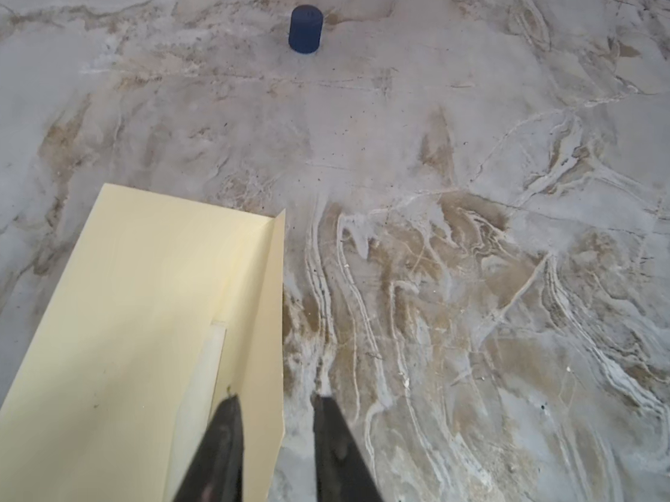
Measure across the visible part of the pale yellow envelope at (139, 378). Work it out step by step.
Physical size ≈ 13.1 cm
Edges: (23, 359), (282, 402)
Apparent size = √((282 - 23)² + (402 - 359)²) = 263 px
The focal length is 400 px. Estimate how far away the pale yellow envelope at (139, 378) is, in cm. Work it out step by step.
Depth = focal length · physical size / apparent size = 400 · 13.1 / 263 = 19.9 cm
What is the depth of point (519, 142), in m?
0.297
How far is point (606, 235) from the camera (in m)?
0.264
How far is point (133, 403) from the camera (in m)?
0.195
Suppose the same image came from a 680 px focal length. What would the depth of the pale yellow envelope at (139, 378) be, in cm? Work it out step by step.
Depth = focal length · physical size / apparent size = 680 · 13.1 / 263 = 33.9 cm
